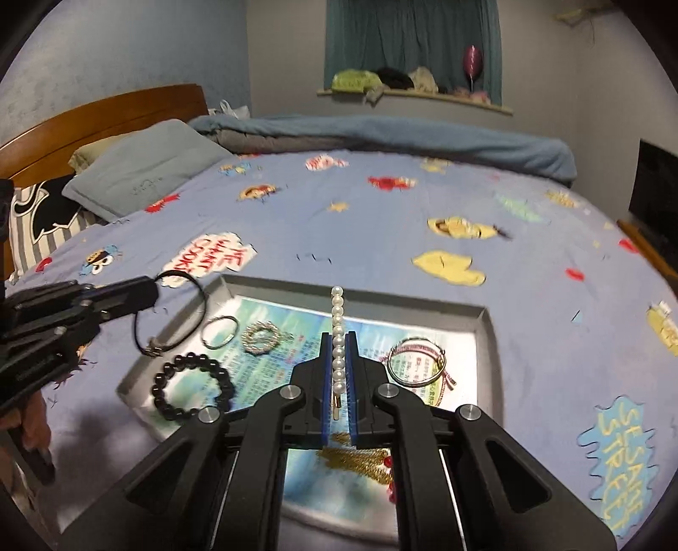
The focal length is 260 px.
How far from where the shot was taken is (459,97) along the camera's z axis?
165.5cm

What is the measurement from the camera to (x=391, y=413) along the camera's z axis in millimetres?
72

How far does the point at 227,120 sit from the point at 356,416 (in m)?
1.423

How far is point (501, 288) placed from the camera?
10.96 inches

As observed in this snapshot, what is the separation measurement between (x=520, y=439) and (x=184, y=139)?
1.360 meters

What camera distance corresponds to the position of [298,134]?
98.4 centimetres

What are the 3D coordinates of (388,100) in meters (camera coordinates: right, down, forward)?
(0.426, -1.430, 1.725)

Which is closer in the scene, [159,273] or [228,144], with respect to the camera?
[159,273]

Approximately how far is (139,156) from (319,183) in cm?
74.2

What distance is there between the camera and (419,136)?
0.894 metres

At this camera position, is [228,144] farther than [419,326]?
Yes

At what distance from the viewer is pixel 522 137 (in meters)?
0.756

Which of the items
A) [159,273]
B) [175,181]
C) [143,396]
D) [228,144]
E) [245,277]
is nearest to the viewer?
[143,396]

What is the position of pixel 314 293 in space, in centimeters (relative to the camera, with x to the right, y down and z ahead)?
(-2.1, 1.5, 26.2)

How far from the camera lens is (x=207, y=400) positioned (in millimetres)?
192

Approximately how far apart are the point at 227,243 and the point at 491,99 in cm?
227.5

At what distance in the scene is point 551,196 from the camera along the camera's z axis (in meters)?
0.578

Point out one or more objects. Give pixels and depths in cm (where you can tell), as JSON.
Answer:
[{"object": "black bead bracelet", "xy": [193, 388]}, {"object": "silver ring", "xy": [219, 333]}, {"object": "grey tray", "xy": [487, 339], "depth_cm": 18.8}, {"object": "sparkly bracelet", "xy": [261, 337]}, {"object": "wooden headboard", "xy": [106, 115]}, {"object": "pearl hair clip", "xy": [337, 322]}]
